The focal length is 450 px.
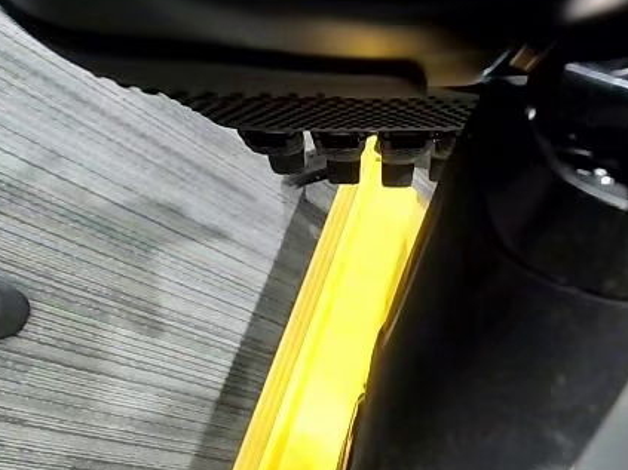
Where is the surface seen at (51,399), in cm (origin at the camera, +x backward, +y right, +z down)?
(-55.9, -28.6, 18.1)

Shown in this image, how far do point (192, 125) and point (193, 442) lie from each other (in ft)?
1.382

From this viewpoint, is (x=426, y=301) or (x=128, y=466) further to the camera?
(x=128, y=466)

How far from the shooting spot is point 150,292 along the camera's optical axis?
61.1 cm

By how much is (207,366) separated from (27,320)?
21.1cm

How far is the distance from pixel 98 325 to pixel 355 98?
0.590 metres

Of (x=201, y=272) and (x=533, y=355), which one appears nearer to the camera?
(x=533, y=355)

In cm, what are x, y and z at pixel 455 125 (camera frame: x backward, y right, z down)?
(-7.8, 2.6, -2.0)

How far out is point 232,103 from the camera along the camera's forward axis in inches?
3.01

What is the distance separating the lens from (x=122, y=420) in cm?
59.3

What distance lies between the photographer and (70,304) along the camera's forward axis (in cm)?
57.0

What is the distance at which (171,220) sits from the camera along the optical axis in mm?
627

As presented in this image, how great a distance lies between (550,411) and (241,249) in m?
0.629

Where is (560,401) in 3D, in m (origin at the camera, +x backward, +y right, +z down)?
(-0.060, 0.035, 0.023)

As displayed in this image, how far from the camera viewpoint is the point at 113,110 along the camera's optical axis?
59.9cm

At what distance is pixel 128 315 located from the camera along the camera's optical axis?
59.8 centimetres

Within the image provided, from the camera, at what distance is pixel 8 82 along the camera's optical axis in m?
0.549

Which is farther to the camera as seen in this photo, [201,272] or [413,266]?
[201,272]

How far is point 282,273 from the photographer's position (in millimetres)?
709

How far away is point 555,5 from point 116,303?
2.017 feet

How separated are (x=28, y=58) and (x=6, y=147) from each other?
4.22 inches
